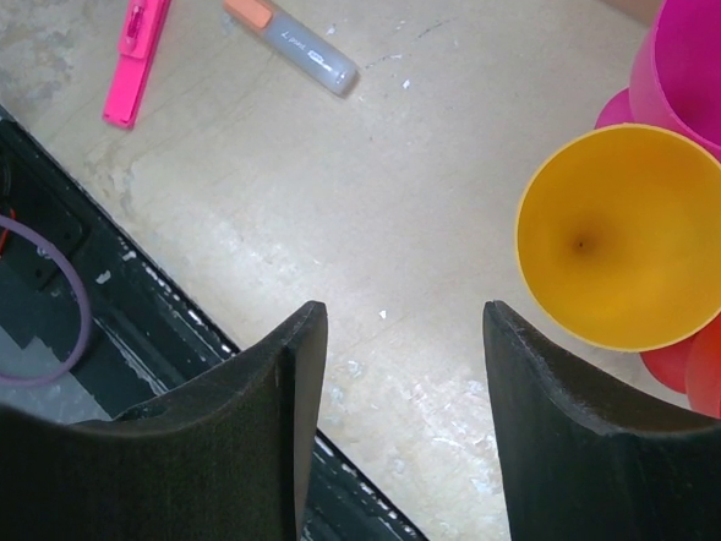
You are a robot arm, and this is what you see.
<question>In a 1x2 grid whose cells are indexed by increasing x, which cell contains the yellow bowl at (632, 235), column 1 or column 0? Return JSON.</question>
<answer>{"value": "column 1"}</answer>
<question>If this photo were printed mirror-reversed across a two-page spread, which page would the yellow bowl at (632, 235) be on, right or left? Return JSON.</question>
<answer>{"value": "left"}</answer>
